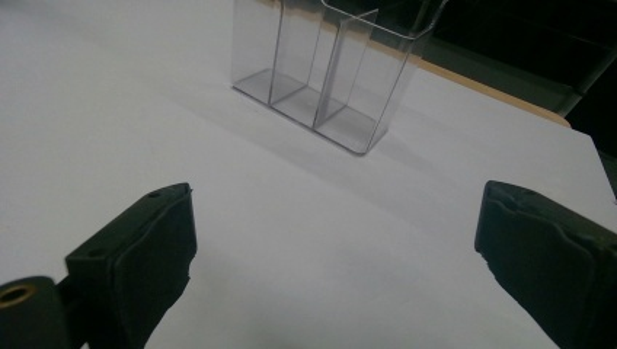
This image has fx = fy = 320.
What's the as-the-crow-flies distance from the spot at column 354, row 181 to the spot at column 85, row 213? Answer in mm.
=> 151 mm
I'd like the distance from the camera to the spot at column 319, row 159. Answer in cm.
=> 22 cm
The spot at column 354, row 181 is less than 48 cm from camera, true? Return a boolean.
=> true
